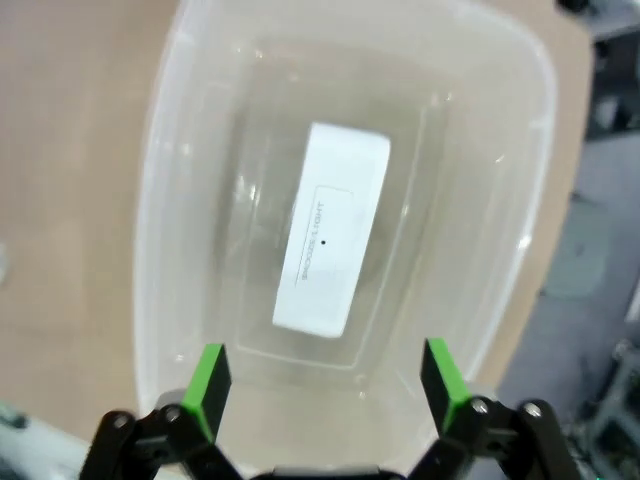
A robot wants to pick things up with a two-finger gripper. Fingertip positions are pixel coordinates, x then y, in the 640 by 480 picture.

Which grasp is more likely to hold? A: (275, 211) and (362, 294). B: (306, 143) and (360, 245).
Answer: A

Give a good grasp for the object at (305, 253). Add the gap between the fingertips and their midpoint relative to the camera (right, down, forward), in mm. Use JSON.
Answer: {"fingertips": [[277, 217], [375, 237]], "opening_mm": 68, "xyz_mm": [4, -14, 246]}

